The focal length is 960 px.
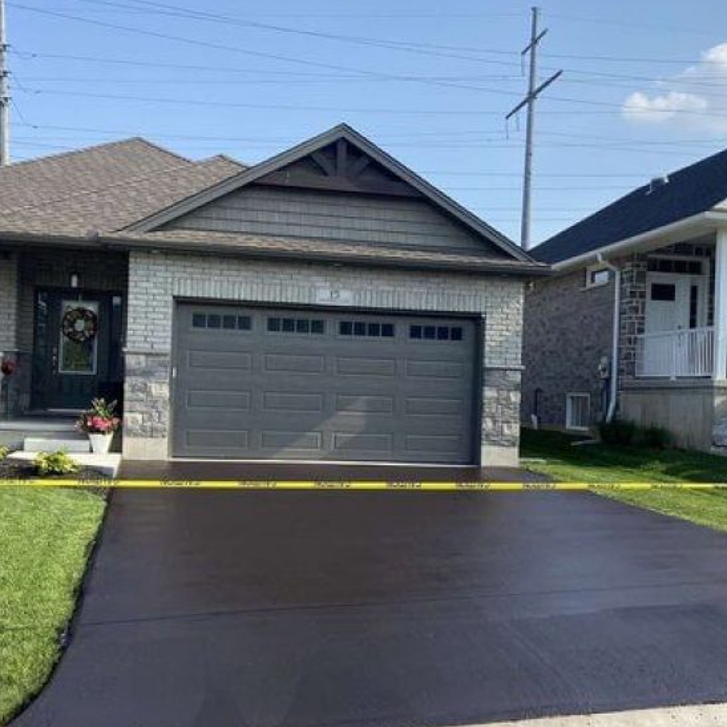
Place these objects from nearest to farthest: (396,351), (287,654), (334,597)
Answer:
(287,654)
(334,597)
(396,351)

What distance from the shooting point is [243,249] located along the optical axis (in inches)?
568

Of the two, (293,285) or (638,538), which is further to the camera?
(293,285)

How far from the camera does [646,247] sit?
63.9 feet

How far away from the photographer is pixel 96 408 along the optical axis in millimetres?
14324

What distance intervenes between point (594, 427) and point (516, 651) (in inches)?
615

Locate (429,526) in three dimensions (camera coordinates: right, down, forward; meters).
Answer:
(0.69, 1.69, 9.83)

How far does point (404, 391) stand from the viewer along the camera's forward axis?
15276 millimetres

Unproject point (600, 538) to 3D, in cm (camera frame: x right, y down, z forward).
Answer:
(236, 175, 942)

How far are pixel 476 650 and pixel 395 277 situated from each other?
9709 mm

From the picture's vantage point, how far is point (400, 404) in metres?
15.3

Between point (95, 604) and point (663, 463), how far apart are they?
37.7ft

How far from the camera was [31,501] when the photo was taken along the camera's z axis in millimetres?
10201

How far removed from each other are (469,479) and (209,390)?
13.9 ft

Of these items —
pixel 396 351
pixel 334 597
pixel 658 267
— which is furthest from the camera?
pixel 658 267

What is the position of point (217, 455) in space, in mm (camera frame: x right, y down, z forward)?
(-2236, 1409, 14780)

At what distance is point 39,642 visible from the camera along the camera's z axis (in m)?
5.92

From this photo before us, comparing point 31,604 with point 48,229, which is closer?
point 31,604

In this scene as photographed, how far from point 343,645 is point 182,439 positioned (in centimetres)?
904

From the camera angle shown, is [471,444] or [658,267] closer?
[471,444]

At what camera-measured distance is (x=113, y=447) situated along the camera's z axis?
14.6m

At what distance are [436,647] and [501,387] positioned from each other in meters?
9.55

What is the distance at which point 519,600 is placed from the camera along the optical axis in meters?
7.14
